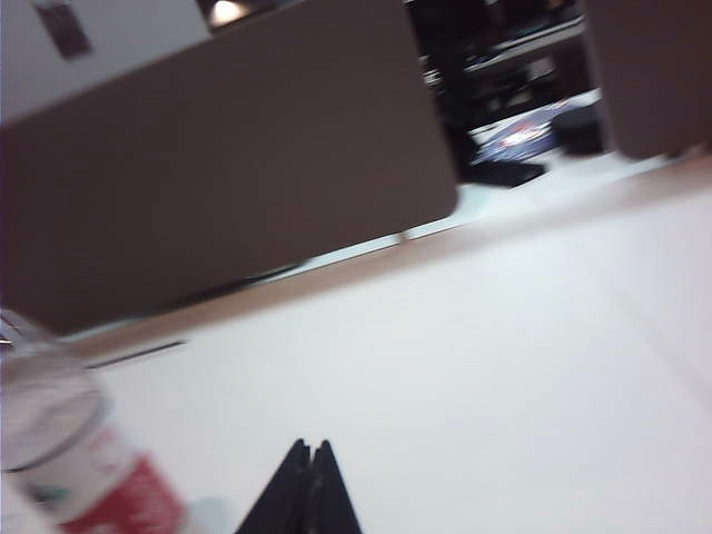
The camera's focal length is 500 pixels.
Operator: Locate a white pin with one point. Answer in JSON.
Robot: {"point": null}
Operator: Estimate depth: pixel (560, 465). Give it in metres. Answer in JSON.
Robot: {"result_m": 0.305}
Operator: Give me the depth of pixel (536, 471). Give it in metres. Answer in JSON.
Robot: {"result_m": 0.308}
